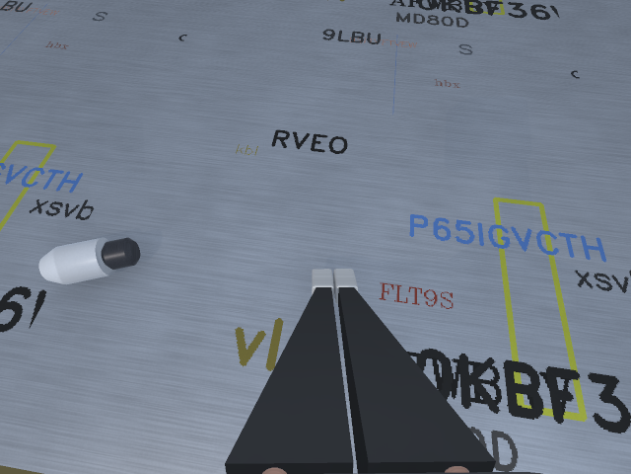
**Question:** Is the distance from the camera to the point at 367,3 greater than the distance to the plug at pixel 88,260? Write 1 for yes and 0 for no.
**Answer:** 1

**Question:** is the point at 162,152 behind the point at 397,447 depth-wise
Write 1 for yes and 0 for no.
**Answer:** 1

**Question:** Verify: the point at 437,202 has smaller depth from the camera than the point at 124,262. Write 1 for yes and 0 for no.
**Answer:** 0

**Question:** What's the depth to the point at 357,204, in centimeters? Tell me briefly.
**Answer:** The point at 357,204 sits about 19.0 centimetres away.

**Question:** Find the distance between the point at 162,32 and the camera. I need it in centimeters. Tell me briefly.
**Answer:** The depth is 26.5 centimetres.

